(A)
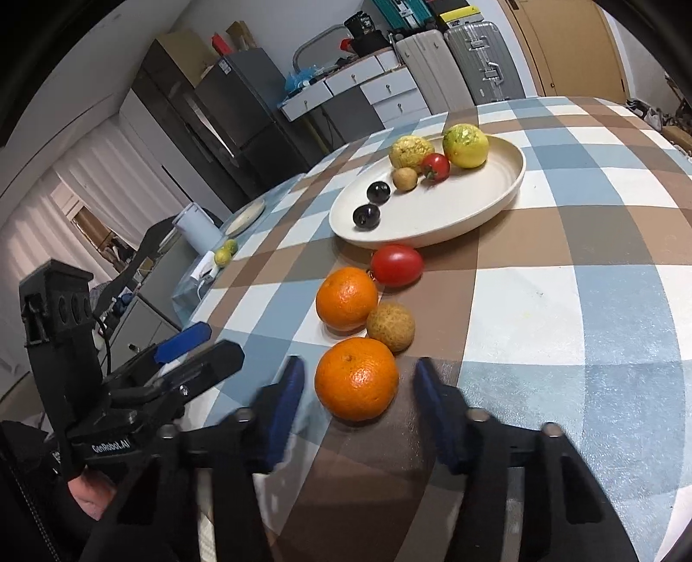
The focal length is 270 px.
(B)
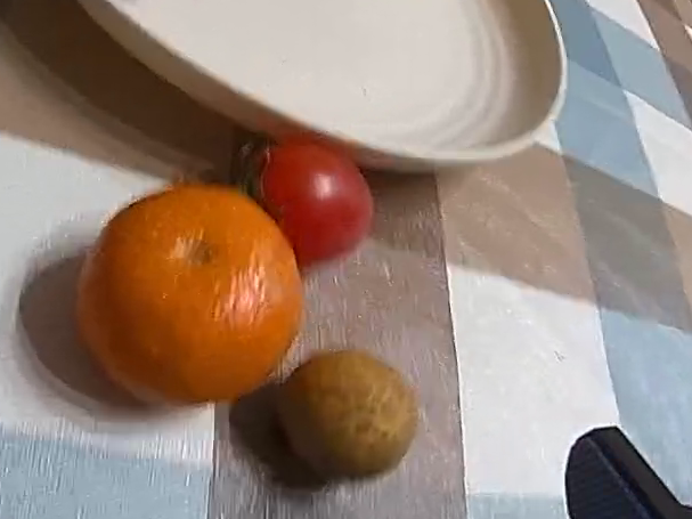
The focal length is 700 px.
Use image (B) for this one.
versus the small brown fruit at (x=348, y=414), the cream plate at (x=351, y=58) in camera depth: farther
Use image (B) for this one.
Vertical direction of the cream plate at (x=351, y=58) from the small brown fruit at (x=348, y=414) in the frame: up
